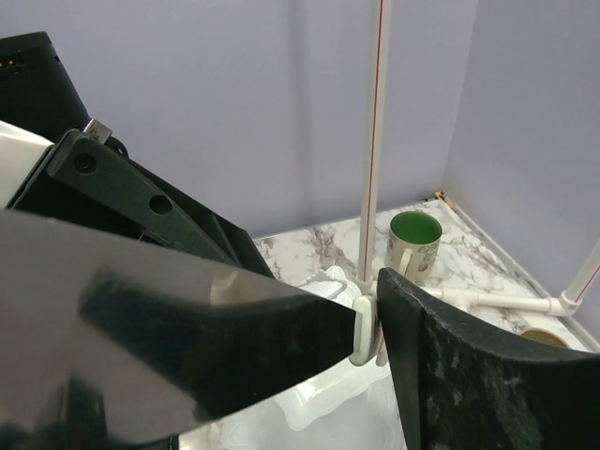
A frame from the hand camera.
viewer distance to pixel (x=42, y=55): 8 inches
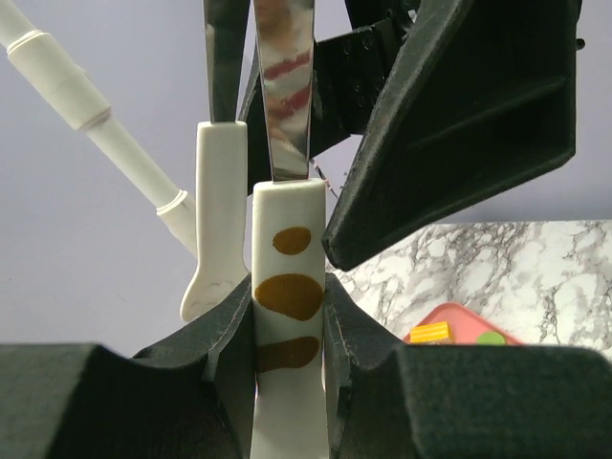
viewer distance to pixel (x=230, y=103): 6 inches
